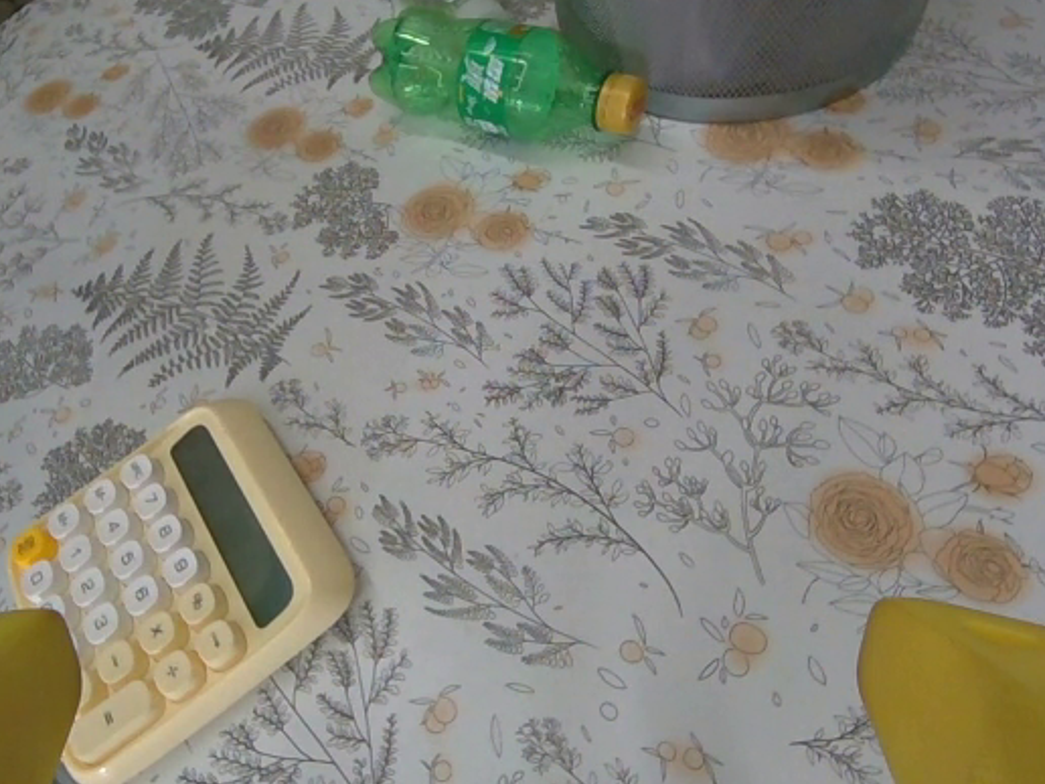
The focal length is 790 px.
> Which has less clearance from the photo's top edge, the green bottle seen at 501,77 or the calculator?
The green bottle
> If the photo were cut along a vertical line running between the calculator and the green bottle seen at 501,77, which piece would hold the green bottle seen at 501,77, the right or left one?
Right
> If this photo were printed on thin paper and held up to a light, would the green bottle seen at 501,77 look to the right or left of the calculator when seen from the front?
Right
